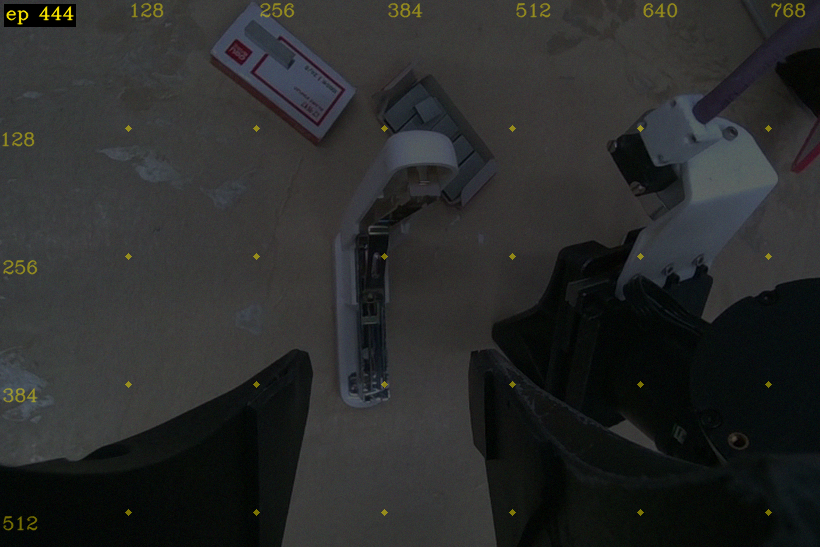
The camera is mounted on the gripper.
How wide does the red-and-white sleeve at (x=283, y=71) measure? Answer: I'd put it at 3.8 centimeters.
